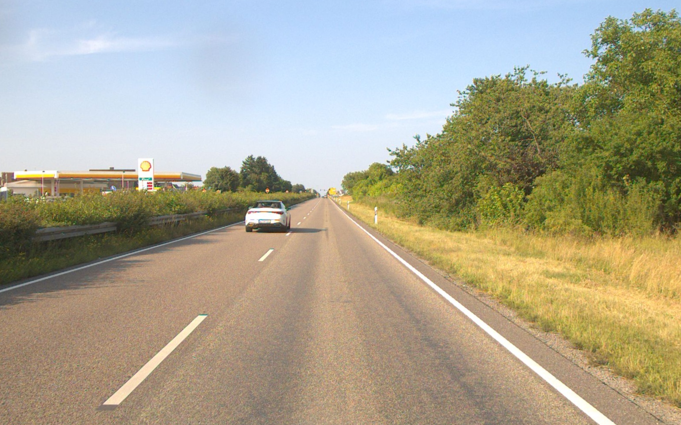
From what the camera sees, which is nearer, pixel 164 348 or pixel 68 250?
pixel 164 348

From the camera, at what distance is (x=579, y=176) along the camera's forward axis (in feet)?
93.5

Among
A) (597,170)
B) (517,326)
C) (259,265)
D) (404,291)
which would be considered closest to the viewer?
(517,326)

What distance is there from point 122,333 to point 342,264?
8.92 meters

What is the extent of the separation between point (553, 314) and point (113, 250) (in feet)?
43.1

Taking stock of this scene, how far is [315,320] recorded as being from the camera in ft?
29.2

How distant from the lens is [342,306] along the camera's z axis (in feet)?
32.7

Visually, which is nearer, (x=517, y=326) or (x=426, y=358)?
(x=426, y=358)

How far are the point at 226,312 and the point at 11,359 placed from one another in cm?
311

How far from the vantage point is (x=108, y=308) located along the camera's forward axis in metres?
9.67

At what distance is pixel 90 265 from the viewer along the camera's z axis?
15603 mm

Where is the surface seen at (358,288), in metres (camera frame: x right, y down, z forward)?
(0.32, 1.25, 12.13)

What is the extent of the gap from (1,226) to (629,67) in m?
30.6

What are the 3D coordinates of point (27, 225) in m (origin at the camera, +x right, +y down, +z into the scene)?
(-6.34, 0.24, 14.11)

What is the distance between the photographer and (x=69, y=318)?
8.93 metres

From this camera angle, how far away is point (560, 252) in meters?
21.0

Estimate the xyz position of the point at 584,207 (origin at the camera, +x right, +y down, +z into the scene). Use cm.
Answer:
(989, -22, 2824)

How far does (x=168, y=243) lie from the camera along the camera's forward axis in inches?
917

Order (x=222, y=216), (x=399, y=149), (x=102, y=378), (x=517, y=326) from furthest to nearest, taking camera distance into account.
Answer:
(x=399, y=149) → (x=222, y=216) → (x=517, y=326) → (x=102, y=378)

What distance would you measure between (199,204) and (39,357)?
3101cm

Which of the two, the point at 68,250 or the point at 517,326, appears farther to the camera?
the point at 68,250

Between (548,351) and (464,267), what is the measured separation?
8.26 metres

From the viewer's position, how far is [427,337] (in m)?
7.85
